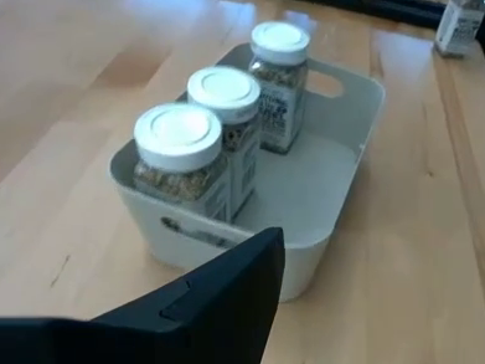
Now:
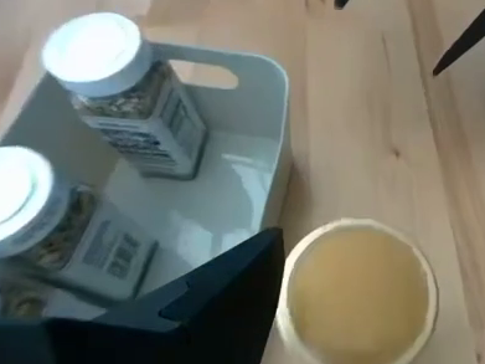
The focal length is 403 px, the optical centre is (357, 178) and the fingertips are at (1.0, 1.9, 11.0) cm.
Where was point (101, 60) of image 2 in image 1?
[285, 43]
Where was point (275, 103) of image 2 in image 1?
[368, 112]
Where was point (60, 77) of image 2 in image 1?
[257, 44]
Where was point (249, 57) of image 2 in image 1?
[359, 77]
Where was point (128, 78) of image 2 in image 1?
[294, 59]
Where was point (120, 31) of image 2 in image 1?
[298, 33]
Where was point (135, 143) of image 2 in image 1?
[269, 109]
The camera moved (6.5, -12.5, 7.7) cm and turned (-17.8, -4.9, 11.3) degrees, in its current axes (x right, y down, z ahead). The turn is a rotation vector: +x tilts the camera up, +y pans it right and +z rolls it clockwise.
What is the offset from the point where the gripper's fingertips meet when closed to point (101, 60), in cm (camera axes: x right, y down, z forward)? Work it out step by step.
In image 1: (285, 43)
Lens distortion: small
With the camera's turn undone = (285, 43) rotated by (17.8, 4.9, -11.3) degrees = (269, -96)
Disparity in x = 269 - 101 = 168 px
Pixels from centre = 269 - 357 = -88 px
Depth = (focal length * move right - pixels from centre * move ahead) / disparity = (403 * 6.5 - (-88) * 7.7) / 168 = (2619.5 - (-677.6)) / 168 = 3297.1 / 168 = 19.6 cm
Right of the camera ≈ -12.6 cm
Down from the camera ≈ -5.8 cm
Offset = (right, down, depth) - fingertips = (-12.6, -5.8, 19.6) - (1.0, 1.9, 11.0) = (-13.6, -7.7, 8.6) cm
Would the fingertips close on that exact spot? no
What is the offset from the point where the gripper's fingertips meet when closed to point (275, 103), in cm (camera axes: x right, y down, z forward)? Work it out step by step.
In image 1: (368, 112)
Lens distortion: small
With the camera's turn undone = (368, 112) rotated by (17.8, 4.9, -11.3) degrees = (378, -33)
Disparity in y = -33 - 103 = -136 px
Pixels from centre = -33 - 178 = -211 px
Depth = (focal length * move down - pixels from centre * move ahead) / disparity = (403 * (-12.5) - (-211) * 7.7) / (-136) = (-5037.5 - (-1624.7)) / (-136) = -3412.8 / (-136) = 25.1 cm
Right of the camera = (x - centre x) * depth / focal length = (275 - 357) * 25.1 / 403 = -5.1 cm
Down from the camera = (y - centre y) * depth / focal length = (103 - 178) * 25.1 / 403 = -4.7 cm
Offset = (right, down, depth) - fingertips = (-5.1, -4.7, 25.1) - (1.0, 1.9, 11.0) = (-6.1, -6.6, 14.1) cm
Would the fingertips close on that exact spot? no
